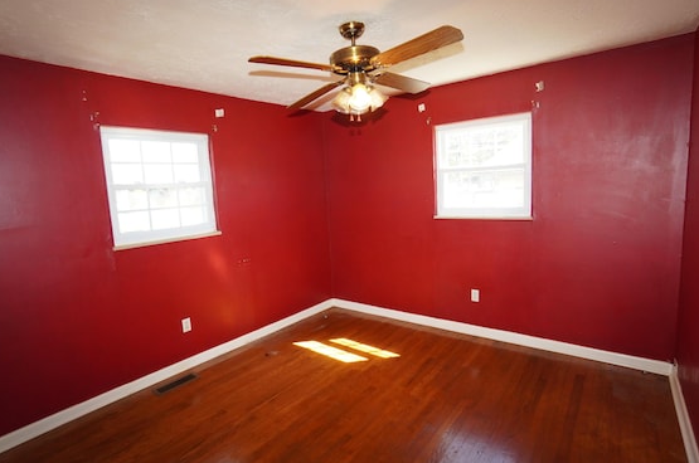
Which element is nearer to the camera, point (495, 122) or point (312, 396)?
point (312, 396)

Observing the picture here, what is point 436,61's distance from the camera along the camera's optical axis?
8.92ft

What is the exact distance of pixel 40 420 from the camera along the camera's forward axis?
7.94 ft

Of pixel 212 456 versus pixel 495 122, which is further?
pixel 495 122

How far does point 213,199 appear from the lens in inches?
134

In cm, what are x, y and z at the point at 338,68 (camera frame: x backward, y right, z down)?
(-190, -6, -87)

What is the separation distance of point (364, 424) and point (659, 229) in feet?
8.30

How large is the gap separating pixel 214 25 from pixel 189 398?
261 cm

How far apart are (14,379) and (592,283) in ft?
13.8

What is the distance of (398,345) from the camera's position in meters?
3.48

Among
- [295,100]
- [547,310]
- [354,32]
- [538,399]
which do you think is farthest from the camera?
[295,100]

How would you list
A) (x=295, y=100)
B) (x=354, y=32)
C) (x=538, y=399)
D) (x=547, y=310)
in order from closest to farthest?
(x=354, y=32)
(x=538, y=399)
(x=547, y=310)
(x=295, y=100)

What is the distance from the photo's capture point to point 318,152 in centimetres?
439

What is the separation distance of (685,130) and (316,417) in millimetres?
3223

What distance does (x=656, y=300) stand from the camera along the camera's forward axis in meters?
2.65

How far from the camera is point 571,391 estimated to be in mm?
2565

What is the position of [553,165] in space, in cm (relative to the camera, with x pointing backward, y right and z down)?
(-298, 172, -56)

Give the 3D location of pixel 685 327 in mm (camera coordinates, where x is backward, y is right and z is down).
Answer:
(-2320, 2194, 627)

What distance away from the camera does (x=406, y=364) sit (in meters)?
3.10

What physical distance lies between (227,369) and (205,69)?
250cm

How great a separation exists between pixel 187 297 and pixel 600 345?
354 centimetres

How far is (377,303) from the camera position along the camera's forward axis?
429 centimetres

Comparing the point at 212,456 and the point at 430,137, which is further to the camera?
the point at 430,137
